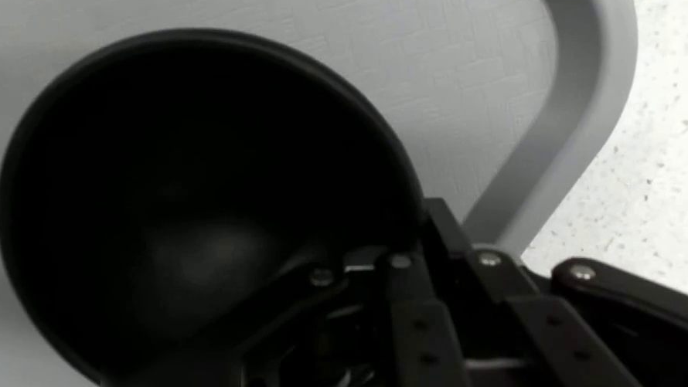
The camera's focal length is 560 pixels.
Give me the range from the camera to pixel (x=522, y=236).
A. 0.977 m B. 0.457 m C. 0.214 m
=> C
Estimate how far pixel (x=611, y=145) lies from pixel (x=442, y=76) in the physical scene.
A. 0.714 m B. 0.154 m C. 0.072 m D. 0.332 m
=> C
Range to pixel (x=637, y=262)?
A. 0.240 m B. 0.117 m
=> A
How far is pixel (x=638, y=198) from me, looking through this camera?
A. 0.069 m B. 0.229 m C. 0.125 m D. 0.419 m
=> B
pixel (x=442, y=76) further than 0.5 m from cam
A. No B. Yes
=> A
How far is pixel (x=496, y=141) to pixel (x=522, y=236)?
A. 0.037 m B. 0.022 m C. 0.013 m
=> A
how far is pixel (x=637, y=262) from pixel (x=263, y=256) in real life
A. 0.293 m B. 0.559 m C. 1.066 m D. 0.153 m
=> D
